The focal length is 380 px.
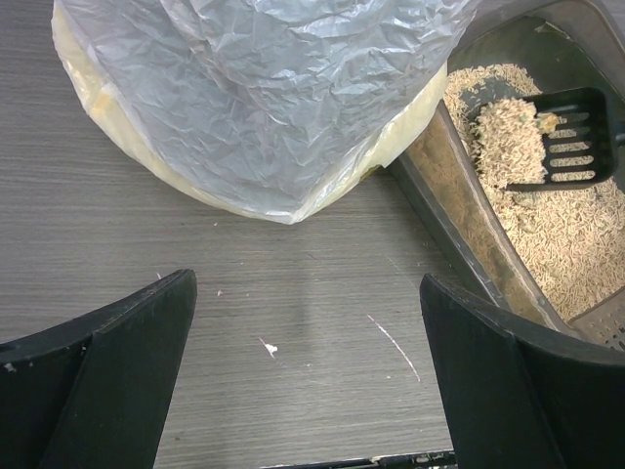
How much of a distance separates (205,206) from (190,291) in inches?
9.11

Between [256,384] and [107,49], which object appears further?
[256,384]

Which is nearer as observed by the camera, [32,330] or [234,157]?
[234,157]

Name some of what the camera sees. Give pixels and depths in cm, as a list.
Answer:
- scoop [571, 100]: 37.7 cm

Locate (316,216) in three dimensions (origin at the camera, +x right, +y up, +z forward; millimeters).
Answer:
(5, 20, 377)

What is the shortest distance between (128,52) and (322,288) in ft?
0.798

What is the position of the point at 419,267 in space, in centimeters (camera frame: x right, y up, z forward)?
(10.8, -3.0, 38.2)

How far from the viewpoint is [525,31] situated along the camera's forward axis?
1.369ft

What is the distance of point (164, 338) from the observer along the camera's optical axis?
118 mm

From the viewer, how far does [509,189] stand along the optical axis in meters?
0.386

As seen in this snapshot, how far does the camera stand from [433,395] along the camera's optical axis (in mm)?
357

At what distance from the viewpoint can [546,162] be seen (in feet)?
1.277

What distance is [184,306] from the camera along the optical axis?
0.135m

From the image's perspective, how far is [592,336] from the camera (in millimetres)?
332

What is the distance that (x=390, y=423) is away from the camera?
0.346 metres

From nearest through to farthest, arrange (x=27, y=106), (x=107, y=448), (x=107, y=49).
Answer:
(x=107, y=448)
(x=107, y=49)
(x=27, y=106)

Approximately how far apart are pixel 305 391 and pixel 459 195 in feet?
0.718

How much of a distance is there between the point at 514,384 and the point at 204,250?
1.012 feet
